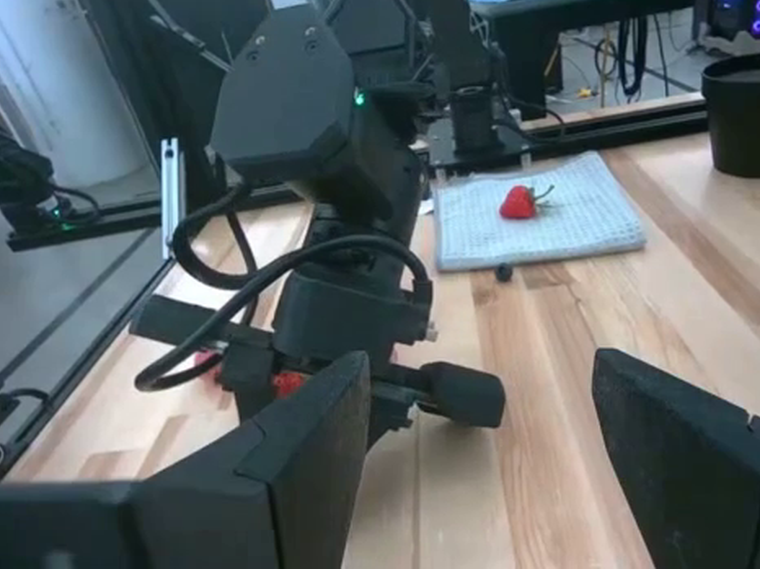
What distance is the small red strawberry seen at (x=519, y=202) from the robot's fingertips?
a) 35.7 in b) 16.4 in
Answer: b) 16.4 in
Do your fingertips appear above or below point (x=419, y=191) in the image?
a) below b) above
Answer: a) below
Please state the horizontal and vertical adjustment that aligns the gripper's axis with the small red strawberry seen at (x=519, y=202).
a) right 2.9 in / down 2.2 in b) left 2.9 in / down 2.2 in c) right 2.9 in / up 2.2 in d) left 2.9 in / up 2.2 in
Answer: a) right 2.9 in / down 2.2 in
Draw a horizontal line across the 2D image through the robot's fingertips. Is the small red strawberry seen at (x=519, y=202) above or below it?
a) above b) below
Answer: a) above
